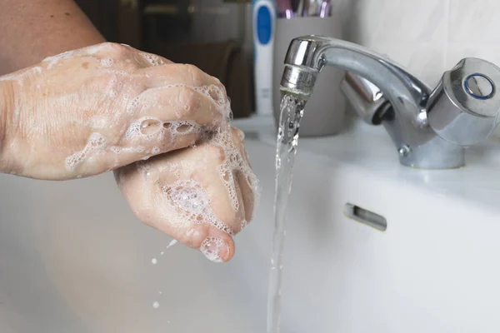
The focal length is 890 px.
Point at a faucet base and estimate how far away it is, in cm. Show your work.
Location: (432, 156)
Endpoints: (399, 156), (464, 155)
Span in the image = sqrt((464 - 399)^2 + (156 - 155)^2) = 65 px
True span ≈ 4.8 cm
Depth = focal length * true span / span in the image = 890 * 4.8 / 65 = 65.7 cm
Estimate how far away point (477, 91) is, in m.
0.602
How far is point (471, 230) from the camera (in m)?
0.551
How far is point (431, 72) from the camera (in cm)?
72.7
